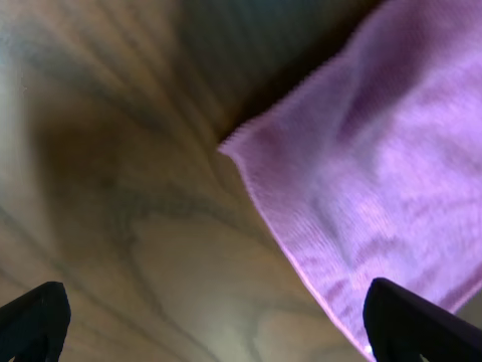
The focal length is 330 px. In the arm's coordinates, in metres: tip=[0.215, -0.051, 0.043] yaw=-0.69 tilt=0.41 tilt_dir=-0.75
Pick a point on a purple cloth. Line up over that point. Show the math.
Purple cloth: at (383, 160)
Going straight down, the gripper lands at: (157, 205)
Offset right in the image ≈ 0.124 m
Offset up in the image ≈ 0.004 m
Image right, in the arm's axes = (cos(yaw), sin(yaw)) = (cos(-0.69), sin(-0.69)) = (0.771, -0.637)
Image up, in the arm's axes = (-sin(yaw), cos(yaw)) = (0.637, 0.771)
Move = offset right × image right + offset up × image up = 0.124 × (0.771, -0.637) + 0.004 × (0.637, 0.771) = (0.098, -0.076) m
Target = tip + move = (0.215, -0.051) + (0.098, -0.076) = (0.313, -0.127) m
Distance to move = √(0.098² + (-0.076)²) = 0.124 m
Lined up before moving (within 0.02 m)? 0.124 ≥ 0.02, so no
